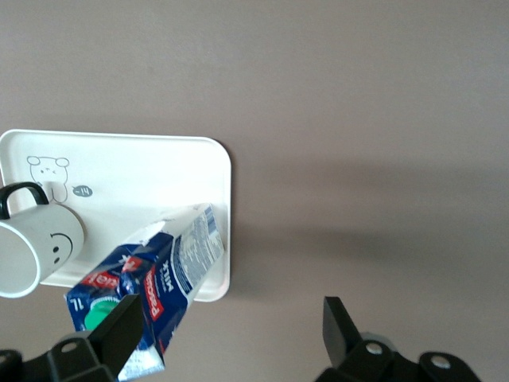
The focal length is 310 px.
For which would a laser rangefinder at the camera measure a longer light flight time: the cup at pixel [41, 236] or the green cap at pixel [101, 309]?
the cup
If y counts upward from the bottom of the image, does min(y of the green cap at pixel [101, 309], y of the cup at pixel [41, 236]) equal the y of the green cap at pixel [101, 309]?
yes
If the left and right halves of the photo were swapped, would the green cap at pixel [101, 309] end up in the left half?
no
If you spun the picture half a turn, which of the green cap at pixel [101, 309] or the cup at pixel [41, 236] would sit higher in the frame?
the green cap
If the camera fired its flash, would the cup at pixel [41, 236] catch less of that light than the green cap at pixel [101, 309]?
yes
